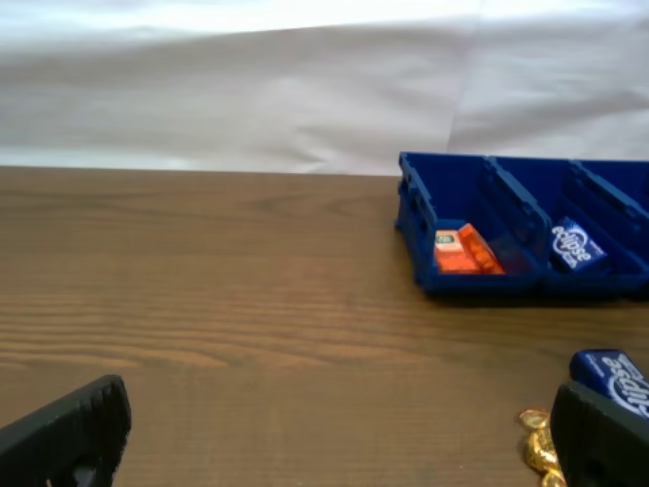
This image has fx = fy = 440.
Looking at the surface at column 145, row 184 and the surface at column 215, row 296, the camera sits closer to the surface at column 215, row 296.
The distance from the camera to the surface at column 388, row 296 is 40.1 cm.
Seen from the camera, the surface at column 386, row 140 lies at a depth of 61.2 cm.
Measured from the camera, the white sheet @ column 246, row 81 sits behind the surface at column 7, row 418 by 28.2 cm.
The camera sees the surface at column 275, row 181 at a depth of 60.3 cm.
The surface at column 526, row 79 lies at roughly 57.4 cm from the camera.
